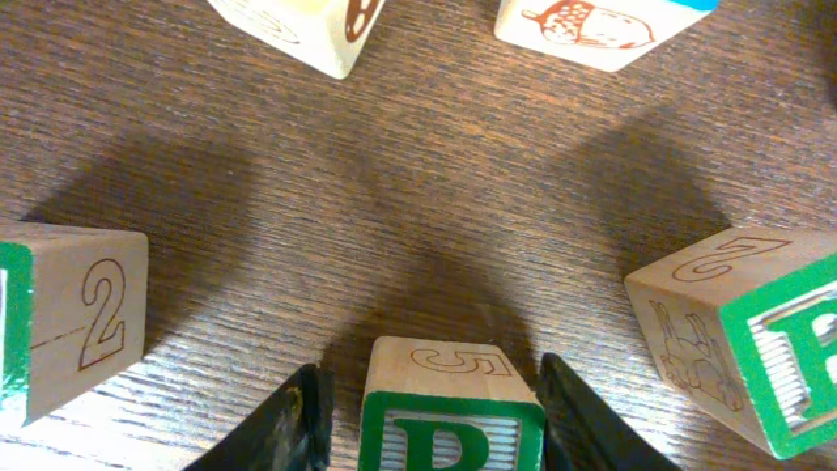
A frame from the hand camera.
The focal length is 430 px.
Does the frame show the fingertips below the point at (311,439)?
no
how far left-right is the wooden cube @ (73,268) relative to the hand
left 59 mm
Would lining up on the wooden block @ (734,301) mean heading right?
yes
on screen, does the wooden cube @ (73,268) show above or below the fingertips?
above
